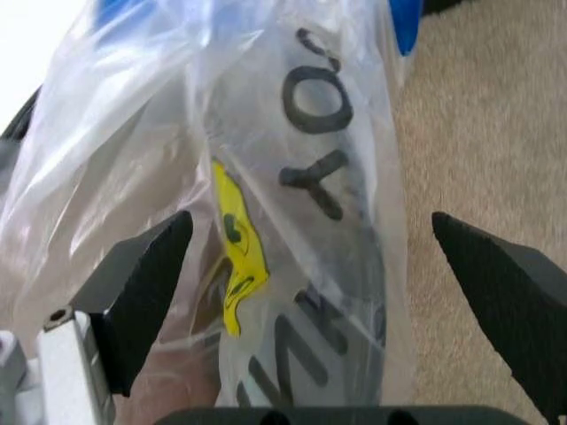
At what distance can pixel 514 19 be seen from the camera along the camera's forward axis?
14.81 inches

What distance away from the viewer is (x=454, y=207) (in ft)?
1.15

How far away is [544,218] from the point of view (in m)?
0.33

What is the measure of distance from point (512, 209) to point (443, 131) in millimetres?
105

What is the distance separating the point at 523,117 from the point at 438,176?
4.53 inches

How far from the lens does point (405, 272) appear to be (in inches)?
13.58

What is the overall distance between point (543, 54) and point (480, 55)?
0.228 feet

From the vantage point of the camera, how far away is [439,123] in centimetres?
37.5

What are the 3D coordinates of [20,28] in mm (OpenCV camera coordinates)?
(-298, -160, 325)

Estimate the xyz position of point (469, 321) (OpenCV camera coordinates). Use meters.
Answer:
(0.212, 0.090, 0.319)

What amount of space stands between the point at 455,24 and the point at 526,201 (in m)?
0.20

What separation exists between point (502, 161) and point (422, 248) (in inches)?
5.03

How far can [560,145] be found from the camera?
337mm

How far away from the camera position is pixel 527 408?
0.29 meters

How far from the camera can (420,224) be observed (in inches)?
13.98

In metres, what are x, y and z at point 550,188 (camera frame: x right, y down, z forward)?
(0.314, -0.024, 0.330)

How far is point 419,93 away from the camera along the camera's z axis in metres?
0.39

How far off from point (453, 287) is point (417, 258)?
0.04m
